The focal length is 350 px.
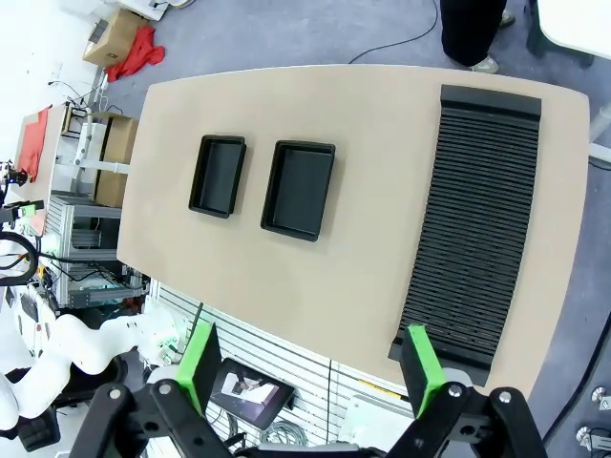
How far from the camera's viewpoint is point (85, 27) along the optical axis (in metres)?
2.520

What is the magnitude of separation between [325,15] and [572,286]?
1.836 metres

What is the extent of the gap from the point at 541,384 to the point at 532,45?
4.898 ft

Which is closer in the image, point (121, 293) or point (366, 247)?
point (366, 247)

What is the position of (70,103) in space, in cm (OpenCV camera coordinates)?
(-227.2, -130.8, 256.3)

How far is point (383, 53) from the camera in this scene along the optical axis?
1474 mm

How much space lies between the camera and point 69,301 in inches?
67.43

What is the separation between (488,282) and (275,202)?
17.68 inches

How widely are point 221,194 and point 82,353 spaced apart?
57.9 centimetres

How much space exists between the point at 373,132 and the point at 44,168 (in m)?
1.834

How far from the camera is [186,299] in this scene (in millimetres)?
1048

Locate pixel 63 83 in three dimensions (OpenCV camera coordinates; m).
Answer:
(-2.430, -1.562, 2.563)

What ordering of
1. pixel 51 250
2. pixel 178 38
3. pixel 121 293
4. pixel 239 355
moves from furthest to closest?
pixel 178 38
pixel 121 293
pixel 51 250
pixel 239 355

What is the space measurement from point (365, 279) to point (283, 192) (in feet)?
0.822

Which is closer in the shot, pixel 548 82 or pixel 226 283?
pixel 226 283

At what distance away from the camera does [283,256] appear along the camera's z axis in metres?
0.716

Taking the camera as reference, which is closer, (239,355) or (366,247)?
(366,247)

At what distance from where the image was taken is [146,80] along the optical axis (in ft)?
7.923

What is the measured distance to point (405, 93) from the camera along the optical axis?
590mm

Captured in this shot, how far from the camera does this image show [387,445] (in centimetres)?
69.5

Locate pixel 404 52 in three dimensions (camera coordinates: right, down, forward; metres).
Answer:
(0.477, -0.897, 1.424)

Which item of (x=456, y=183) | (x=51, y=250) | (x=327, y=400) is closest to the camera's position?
(x=456, y=183)

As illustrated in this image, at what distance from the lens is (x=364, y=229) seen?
0.630m
